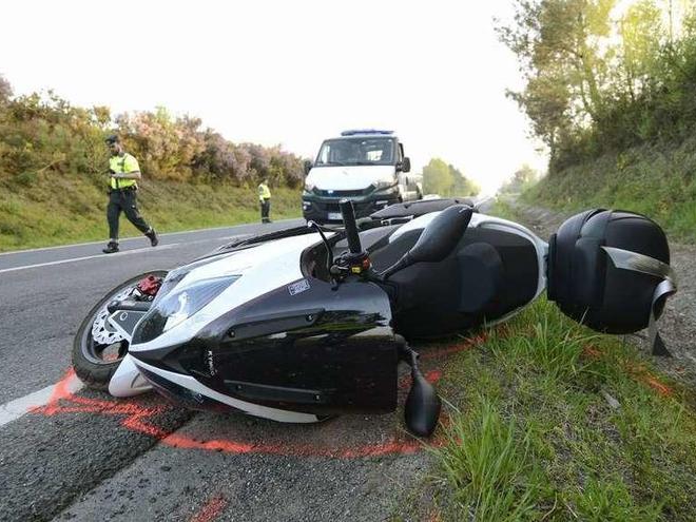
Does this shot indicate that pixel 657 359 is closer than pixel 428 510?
No

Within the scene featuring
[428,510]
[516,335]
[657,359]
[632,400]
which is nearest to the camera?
[428,510]

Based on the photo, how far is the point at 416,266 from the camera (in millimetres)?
2095

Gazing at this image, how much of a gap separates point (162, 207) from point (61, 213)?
452 cm

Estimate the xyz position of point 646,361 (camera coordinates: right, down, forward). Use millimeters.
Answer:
(1851, 621, 2831)

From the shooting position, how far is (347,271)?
173cm

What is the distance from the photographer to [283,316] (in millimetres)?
1634

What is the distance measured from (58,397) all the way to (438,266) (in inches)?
74.8

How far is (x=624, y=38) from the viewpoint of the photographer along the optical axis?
40.8 ft

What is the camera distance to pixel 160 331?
1706 millimetres

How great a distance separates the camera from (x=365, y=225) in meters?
2.98

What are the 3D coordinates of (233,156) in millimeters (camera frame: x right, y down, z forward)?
(-5855, -5341, 23788)

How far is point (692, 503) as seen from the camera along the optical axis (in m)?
1.46

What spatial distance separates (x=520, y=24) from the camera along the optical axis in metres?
16.0

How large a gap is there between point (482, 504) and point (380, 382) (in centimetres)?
51

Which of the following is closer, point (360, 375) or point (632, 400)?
point (360, 375)

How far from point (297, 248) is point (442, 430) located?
95 cm

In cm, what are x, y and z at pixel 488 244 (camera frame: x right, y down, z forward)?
(68, -8, 223)

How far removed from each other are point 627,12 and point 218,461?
1538 cm

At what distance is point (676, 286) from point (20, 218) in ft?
47.6

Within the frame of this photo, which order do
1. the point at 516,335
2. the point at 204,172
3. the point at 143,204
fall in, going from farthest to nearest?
the point at 204,172, the point at 143,204, the point at 516,335

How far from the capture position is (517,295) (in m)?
2.32

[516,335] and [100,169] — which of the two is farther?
[100,169]
